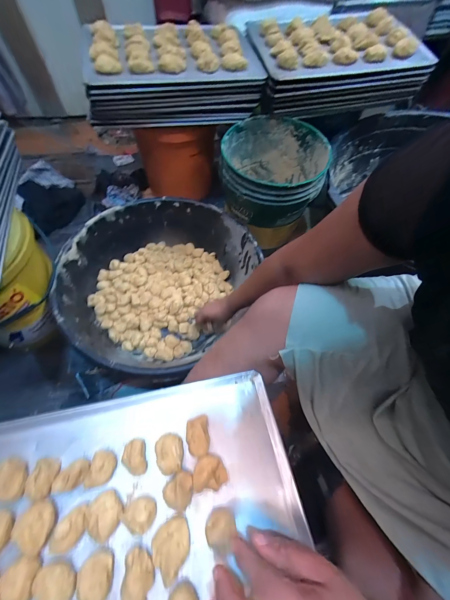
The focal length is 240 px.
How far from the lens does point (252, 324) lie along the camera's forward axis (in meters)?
0.400

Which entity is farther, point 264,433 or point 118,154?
point 118,154

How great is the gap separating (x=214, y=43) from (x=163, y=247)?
0.539m

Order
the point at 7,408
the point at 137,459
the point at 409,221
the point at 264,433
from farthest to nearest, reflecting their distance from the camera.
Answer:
the point at 7,408
the point at 264,433
the point at 137,459
the point at 409,221

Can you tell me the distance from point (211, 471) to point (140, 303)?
52.0 centimetres

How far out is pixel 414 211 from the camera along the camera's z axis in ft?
0.822

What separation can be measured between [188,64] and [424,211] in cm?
65.1

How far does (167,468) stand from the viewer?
0.282 metres

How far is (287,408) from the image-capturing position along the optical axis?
2.109ft

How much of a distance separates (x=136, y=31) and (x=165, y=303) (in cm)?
67.0

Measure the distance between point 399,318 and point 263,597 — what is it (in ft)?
1.101

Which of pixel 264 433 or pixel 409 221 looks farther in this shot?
pixel 264 433

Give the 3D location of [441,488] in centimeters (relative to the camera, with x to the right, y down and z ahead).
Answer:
(27.5, 24.1, 30.6)

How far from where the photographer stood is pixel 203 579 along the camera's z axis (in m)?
0.255

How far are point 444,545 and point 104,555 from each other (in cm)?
38.3

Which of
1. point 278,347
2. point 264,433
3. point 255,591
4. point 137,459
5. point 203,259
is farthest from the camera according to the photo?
point 203,259

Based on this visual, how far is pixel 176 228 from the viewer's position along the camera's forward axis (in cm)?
84.2

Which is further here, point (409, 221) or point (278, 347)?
point (278, 347)

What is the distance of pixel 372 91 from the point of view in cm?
68.1

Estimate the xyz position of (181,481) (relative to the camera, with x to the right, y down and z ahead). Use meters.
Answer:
(-0.051, 0.212, 0.278)

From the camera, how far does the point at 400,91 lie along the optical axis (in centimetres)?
69.8

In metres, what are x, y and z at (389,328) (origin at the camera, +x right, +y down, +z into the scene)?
(0.231, 0.040, 0.340)

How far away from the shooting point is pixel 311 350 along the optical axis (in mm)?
350
